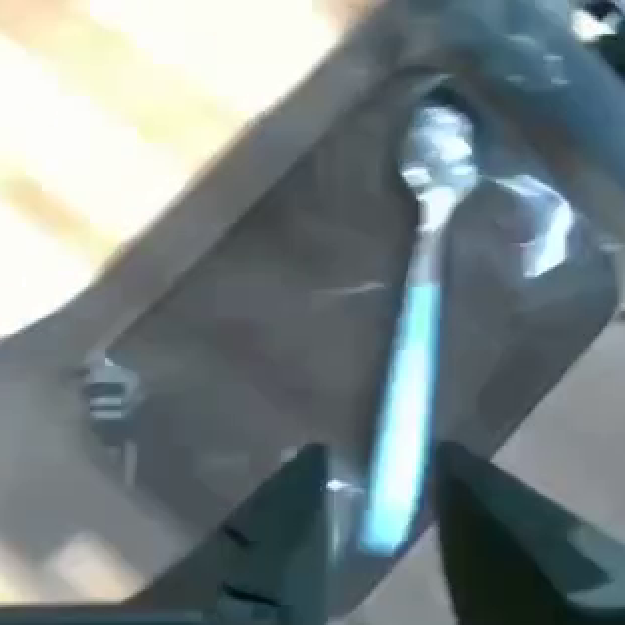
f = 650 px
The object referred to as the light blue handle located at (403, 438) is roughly 10 cm long.
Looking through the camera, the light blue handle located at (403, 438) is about 22 cm away.
